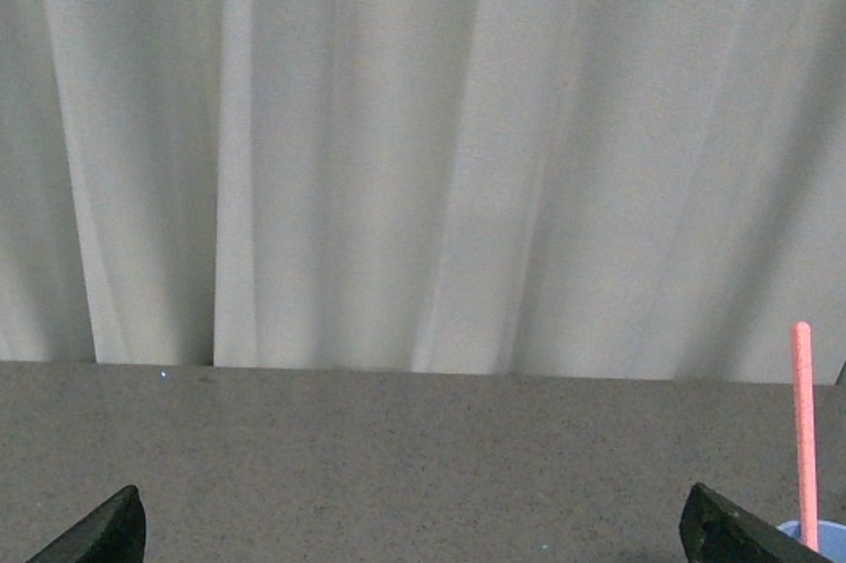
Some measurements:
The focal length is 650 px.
how far is the blue cup seen at (843, 546) off the gripper centerline, left or right? Give it in centimetres.
=> 25.8 cm right
After going 8 cm forward, am I still short of the blue cup seen at (843, 546)? True or false?
=> True
In its own camera frame, must the tool tip rise or drop to point straight at the blue cup seen at (843, 546)?
=> Down
